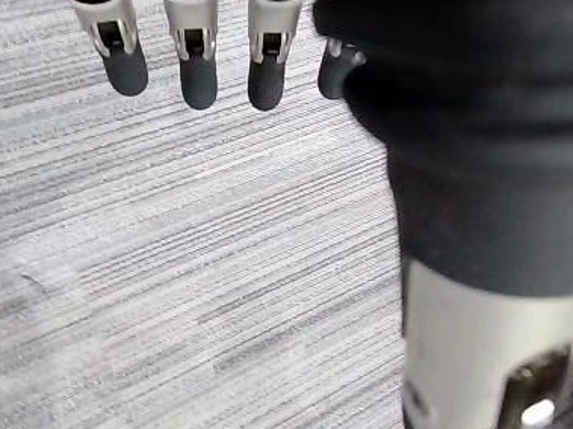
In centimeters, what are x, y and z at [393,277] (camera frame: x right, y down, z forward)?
(17.0, 9.9, 74.6)

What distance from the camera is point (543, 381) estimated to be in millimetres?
75

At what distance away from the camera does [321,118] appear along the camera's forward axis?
695mm

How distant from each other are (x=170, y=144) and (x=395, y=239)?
15.16 inches

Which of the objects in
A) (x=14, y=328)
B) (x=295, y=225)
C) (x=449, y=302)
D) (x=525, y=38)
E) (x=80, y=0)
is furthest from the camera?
(x=295, y=225)

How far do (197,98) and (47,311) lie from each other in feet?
1.496

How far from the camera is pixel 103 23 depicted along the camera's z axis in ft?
0.449

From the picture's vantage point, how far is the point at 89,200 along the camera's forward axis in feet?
1.825

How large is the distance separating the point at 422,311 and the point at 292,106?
2.043ft

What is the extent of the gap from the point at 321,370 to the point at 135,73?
2.001 ft

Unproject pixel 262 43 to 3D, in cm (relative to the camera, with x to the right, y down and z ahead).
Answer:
(-0.9, -6.4, 16.8)

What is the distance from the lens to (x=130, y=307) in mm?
577

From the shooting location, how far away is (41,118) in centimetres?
53.2

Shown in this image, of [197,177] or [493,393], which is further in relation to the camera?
[197,177]

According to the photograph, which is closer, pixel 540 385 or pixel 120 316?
pixel 540 385

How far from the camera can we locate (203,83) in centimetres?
18.7

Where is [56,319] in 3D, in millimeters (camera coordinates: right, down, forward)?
(-283, 129, 540)

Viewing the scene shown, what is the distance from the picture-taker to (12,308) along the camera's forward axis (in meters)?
0.520

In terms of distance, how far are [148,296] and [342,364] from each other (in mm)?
315

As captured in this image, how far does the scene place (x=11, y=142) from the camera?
0.518 meters

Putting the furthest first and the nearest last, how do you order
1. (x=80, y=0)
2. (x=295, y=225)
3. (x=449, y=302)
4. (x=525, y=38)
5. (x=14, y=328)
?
1. (x=295, y=225)
2. (x=14, y=328)
3. (x=80, y=0)
4. (x=449, y=302)
5. (x=525, y=38)

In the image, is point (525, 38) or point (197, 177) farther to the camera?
point (197, 177)

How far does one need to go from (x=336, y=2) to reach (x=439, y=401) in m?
0.068
